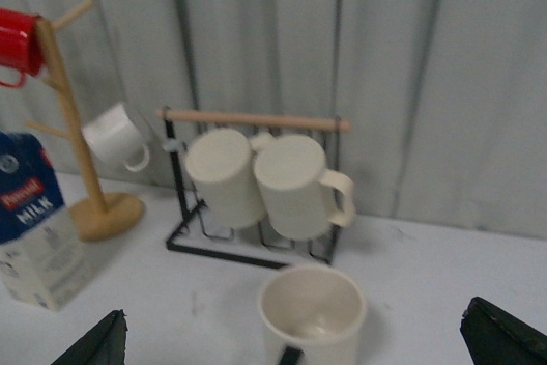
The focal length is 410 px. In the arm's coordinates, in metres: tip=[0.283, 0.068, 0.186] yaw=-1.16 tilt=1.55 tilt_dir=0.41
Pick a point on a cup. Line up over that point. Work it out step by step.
Cup: pixel (312, 307)
Going straight down, the gripper lands: below the picture
Error right in the picture: about 0.047 m
Error up in the picture: about 0.248 m
Picture right, in the arm's axes = (cos(yaw), sin(yaw)) = (cos(-1.16), sin(-1.16)) = (0.399, -0.917)
Picture up, in the arm's axes = (-sin(yaw), cos(yaw)) = (0.917, 0.399)
Move = error right * picture right + error up * picture up = 0.047 * (0.399, -0.917) + 0.248 * (0.917, 0.399) = (0.246, 0.056) m
Goal = tip + move = (0.283, 0.068) + (0.246, 0.056) = (0.529, 0.124) m
Length of the move = sqrt(0.246^2 + 0.056^2) = 0.252 m
Lined up already (within 0.02 m)? 0.252 >= 0.02, so no
